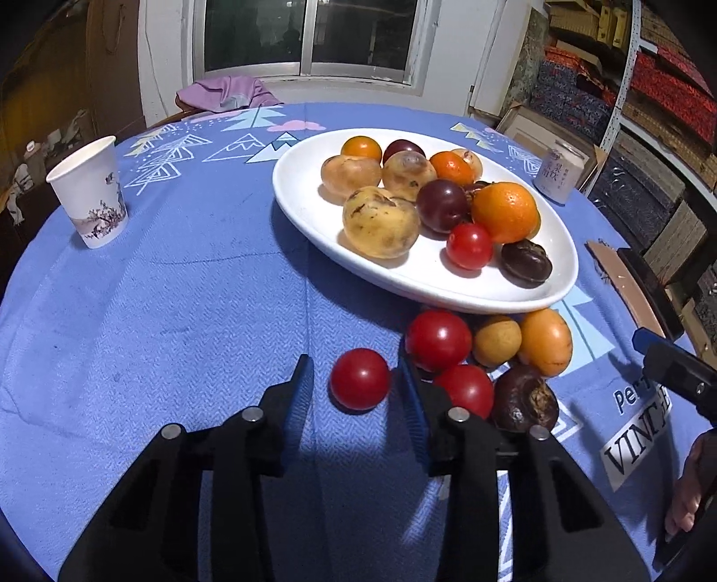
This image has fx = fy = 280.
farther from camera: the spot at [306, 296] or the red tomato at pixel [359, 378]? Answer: The spot at [306, 296]
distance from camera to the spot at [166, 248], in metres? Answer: 0.168m
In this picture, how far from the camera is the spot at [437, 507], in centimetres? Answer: 9.0cm
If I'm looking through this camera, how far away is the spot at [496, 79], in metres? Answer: 1.009m
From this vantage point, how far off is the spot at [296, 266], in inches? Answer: 6.7in
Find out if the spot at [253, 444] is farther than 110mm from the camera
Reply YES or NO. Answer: NO
